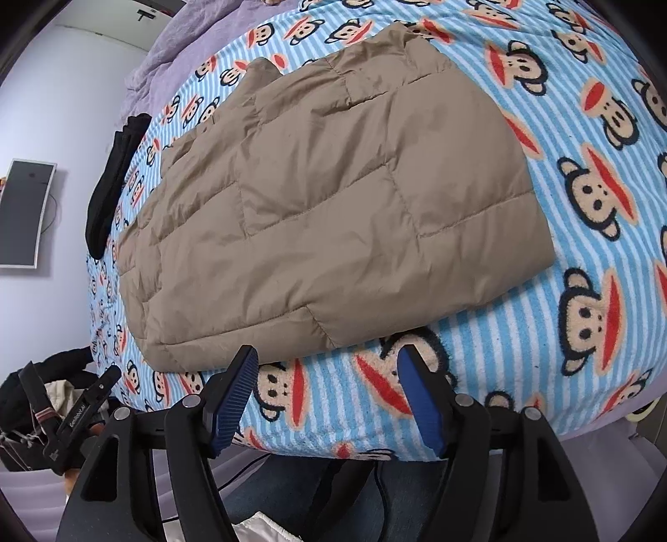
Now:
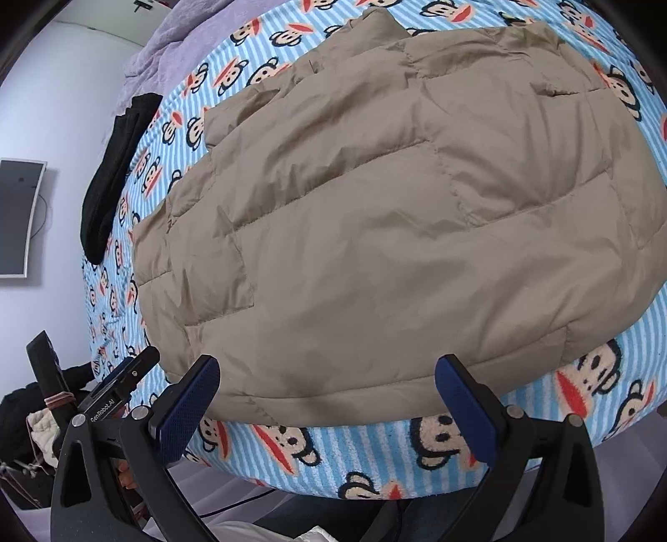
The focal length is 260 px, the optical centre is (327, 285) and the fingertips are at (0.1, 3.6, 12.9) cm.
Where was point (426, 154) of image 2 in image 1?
[232, 192]
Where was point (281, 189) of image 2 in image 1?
[175, 219]
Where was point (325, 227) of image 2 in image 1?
[186, 241]
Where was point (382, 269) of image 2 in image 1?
[202, 265]
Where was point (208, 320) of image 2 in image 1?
[151, 297]
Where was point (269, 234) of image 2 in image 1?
[168, 245]
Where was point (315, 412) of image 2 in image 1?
[190, 354]
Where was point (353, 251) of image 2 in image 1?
[191, 255]
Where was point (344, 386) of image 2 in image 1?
[195, 335]
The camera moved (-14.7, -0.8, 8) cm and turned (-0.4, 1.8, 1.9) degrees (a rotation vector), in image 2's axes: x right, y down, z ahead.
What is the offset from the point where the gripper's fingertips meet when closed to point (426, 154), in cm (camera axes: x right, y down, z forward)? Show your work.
In image 1: (232, 192)
Lens distortion: too large to triangulate
Depth by eye ≈ 12.2 cm
Right of the camera ≈ 5.5 cm
Down from the camera ≈ -7.2 cm
Offset = (right, down, depth) - fingertips = (5.5, -7.2, 12.2) - (0.1, 3.6, 12.9) = (5.4, -10.8, -0.7) cm
If I closed now, would that point be between the fingertips? no
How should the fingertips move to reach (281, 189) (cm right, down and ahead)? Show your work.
In image 1: (175, 219)
Lens distortion: too large to triangulate
Depth by eye ≈ 15.5 cm
Right of the camera ≈ -2.9 cm
Down from the camera ≈ -6.1 cm
Offset = (right, down, depth) - fingertips = (-2.9, -6.1, 15.5) - (0.1, 3.6, 12.9) = (-3.0, -9.7, 2.6) cm
If I closed now, would that point be between the fingertips? no
